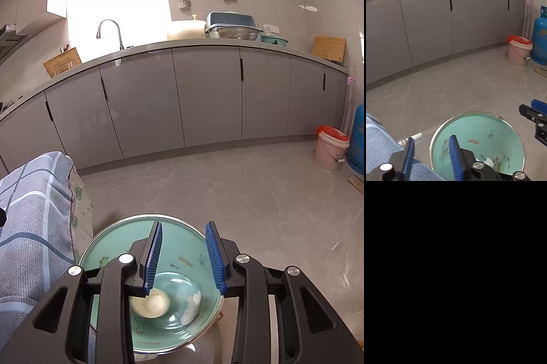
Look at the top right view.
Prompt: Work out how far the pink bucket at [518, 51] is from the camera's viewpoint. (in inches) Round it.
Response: About 48 inches from the camera.

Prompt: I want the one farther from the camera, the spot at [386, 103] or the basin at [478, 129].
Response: The farther one is the spot at [386, 103].

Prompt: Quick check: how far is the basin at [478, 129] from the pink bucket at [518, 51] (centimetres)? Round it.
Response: The distance is about 112 centimetres.

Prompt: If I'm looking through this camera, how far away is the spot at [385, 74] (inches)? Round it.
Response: It's roughly 40 inches from the lens.

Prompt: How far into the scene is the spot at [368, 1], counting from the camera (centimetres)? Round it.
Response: It's 65 centimetres away.

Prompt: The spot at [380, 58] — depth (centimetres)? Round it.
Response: Looks like 92 centimetres.

